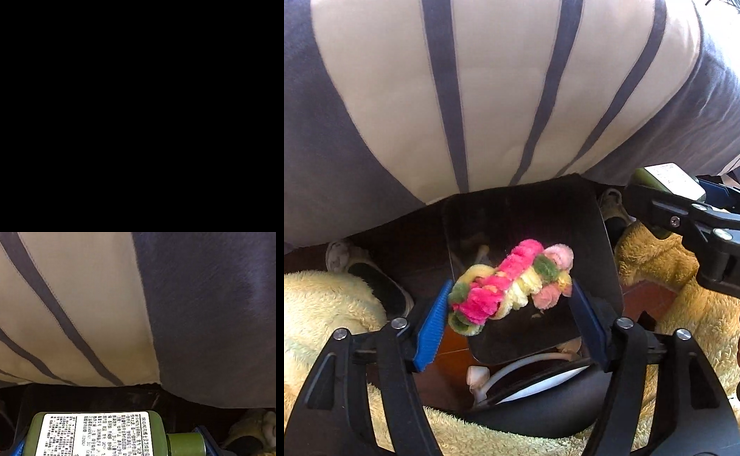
What distance is the point at (230, 310) from the camera at?
~0.087 metres
What's the camera's distance to the green bottle near (95, 449)?
~0.083 metres
Order the point at (67, 249) and the point at (242, 406) by distance to the camera: which is closest?
the point at (67, 249)
Who's closer to the camera, the point at (92, 247) or the point at (218, 387)?
the point at (92, 247)
Compute the depth of the point at (185, 299) in camera coordinates.
~0.088 metres
distance camera the point at (140, 422)
~0.094 metres
